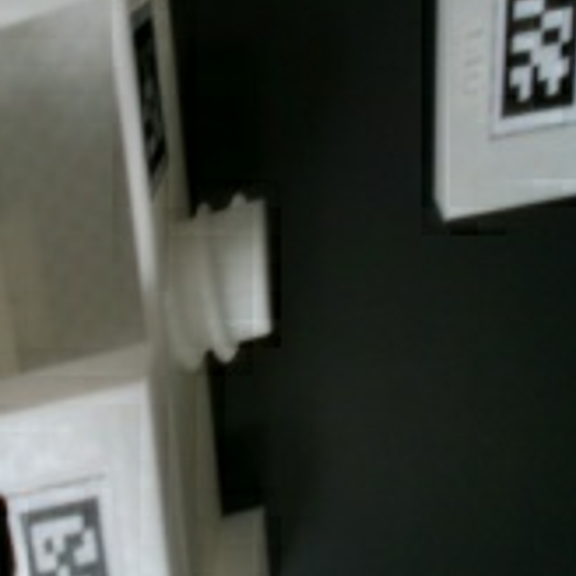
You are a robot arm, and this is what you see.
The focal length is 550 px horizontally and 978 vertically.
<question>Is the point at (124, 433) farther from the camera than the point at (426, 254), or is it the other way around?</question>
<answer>the point at (426, 254)</answer>
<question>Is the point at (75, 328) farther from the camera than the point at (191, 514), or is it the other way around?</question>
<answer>the point at (75, 328)</answer>
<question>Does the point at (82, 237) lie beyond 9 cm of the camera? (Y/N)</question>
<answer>Y</answer>
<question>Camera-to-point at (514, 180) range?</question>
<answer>15.7 cm</answer>
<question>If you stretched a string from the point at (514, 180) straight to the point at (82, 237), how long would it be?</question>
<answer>12.8 cm</answer>
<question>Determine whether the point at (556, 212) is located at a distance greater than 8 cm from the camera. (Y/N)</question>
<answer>Y</answer>
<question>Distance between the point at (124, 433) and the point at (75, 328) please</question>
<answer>6.4 cm</answer>
